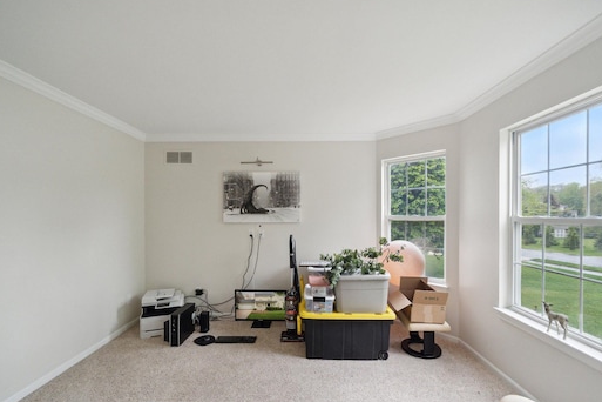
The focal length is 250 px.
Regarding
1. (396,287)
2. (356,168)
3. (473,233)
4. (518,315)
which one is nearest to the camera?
(518,315)

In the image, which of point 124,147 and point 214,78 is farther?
point 124,147

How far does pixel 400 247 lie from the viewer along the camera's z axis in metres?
2.71

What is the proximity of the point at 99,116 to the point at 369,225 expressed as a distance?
3.30 meters

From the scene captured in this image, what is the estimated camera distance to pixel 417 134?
3017 millimetres

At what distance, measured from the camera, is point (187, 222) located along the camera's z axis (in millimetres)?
3396

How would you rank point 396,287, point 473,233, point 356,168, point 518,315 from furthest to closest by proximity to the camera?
point 356,168, point 396,287, point 473,233, point 518,315

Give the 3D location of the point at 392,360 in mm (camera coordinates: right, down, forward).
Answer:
(864, 1500, 2264)

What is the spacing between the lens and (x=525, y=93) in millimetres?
1920

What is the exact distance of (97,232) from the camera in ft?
8.67

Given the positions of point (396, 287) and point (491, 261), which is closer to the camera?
point (491, 261)

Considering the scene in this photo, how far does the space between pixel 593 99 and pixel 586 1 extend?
58 cm

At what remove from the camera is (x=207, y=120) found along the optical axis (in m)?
2.97

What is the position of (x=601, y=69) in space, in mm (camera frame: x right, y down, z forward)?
(1701, -732, 1436)

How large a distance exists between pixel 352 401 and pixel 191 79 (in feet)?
8.99

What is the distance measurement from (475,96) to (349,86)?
1.22m

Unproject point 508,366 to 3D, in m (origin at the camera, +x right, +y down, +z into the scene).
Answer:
(1.68, 1.33, 1.92)

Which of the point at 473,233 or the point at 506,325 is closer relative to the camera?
the point at 506,325

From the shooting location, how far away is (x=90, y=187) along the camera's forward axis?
8.50 ft

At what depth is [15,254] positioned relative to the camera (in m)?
1.89

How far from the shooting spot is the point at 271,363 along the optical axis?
2.24m

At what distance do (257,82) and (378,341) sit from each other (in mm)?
2532

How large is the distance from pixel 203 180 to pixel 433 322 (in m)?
3.13
